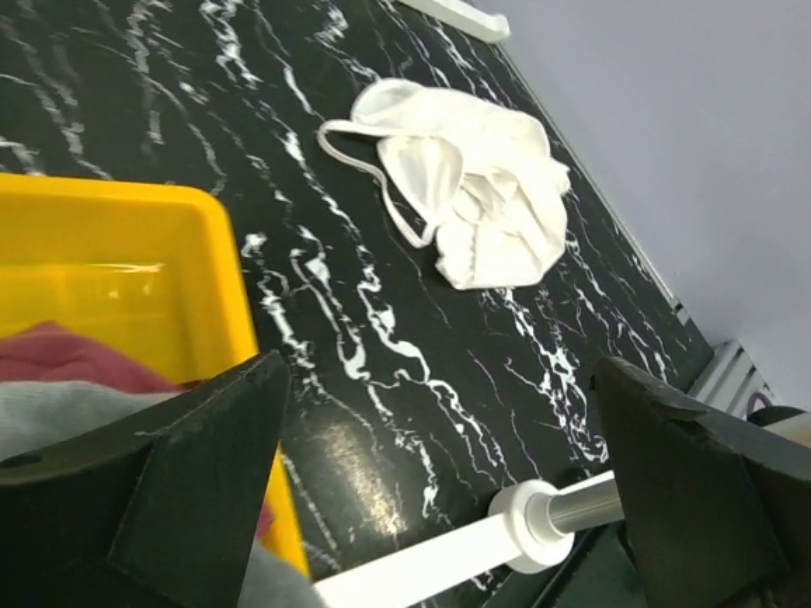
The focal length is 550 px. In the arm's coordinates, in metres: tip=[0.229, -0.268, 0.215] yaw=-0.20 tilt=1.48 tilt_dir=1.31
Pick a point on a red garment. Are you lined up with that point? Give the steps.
Red garment: pixel (51, 353)
Spot straight below the gripper: (227, 513)
Error right in the picture: about -0.094 m
Error up in the picture: about 0.017 m
Picture right, in the arm's axes = (cos(yaw), sin(yaw)) = (cos(-0.20), sin(-0.20)) = (0.980, -0.199)
Picture up, in the arm's axes = (-sin(yaw), cos(yaw)) = (0.199, 0.980)
Move = error right * picture right + error up * picture up = -0.094 * (0.980, -0.199) + 0.017 * (0.199, 0.980) = (-0.089, 0.035) m
New position = tip + move = (0.229, -0.268) + (-0.089, 0.035) = (0.140, -0.233) m
Length of the move = sqrt((-0.089)^2 + 0.035^2) = 0.096 m
Lined up (within 0.02 m)? 0.096 >= 0.02, so no
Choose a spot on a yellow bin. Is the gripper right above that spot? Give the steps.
Yellow bin: pixel (132, 264)
Spot straight below the gripper: (227, 513)
Error right in the picture: about -0.086 m
Error up in the picture: about 0.122 m
Picture right, in the arm's axes = (cos(yaw), sin(yaw)) = (cos(-0.20), sin(-0.20)) = (0.980, -0.199)
Picture up, in the arm's axes = (-sin(yaw), cos(yaw)) = (0.199, 0.980)
Move = error right * picture right + error up * picture up = -0.086 * (0.980, -0.199) + 0.122 * (0.199, 0.980) = (-0.060, 0.137) m
New position = tip + move = (0.229, -0.268) + (-0.060, 0.137) = (0.169, -0.131) m
Length of the move = sqrt((-0.060)^2 + 0.137^2) = 0.150 m
Lined up (within 0.02 m)? 0.150 >= 0.02, so no
